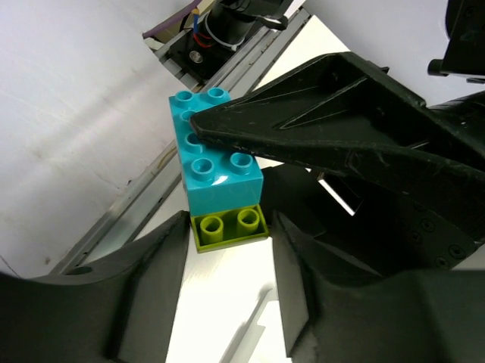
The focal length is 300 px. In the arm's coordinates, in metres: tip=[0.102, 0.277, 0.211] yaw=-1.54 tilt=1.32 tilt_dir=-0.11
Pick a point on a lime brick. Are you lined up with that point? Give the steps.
Lime brick: pixel (227, 224)
Spot straight below the gripper: (230, 218)
Gap right in the image ≈ -0.007 m
Gap up in the image ≈ -0.007 m
Image right, in the arm's axes = (cos(yaw), sin(yaw)) = (cos(-1.54), sin(-1.54)) = (0.031, -1.000)
Image up, in the arm's axes = (-sin(yaw), cos(yaw)) = (1.000, 0.031)
Move = gap right × image right + gap up × image up = -0.007 × (0.031, -1.000) + (-0.007) × (1.000, 0.031) = (-0.007, 0.007) m
New position = tip + move = (0.102, 0.277) + (-0.007, 0.007) = (0.095, 0.284) m
Length of the move = √((-0.007)² + 0.007²) = 0.010 m
Lined up (within 0.02 m)? 0.010 < 0.02, so yes
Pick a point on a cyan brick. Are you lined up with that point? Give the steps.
Cyan brick: pixel (216, 163)
Spot straight below the gripper: (230, 218)
Gap right in the image ≈ -0.021 m
Gap up in the image ≈ 0.015 m
Image right, in the arm's axes = (cos(yaw), sin(yaw)) = (cos(-1.54), sin(-1.54)) = (0.031, -1.000)
Image up, in the arm's axes = (-sin(yaw), cos(yaw)) = (1.000, 0.031)
Move = gap right × image right + gap up × image up = -0.021 × (0.031, -1.000) + 0.015 × (1.000, 0.031) = (0.014, 0.021) m
New position = tip + move = (0.102, 0.277) + (0.014, 0.021) = (0.116, 0.298) m
Length of the move = √(0.014² + 0.021²) = 0.025 m
Lined up (within 0.02 m)? 0.025 ≥ 0.02, so no
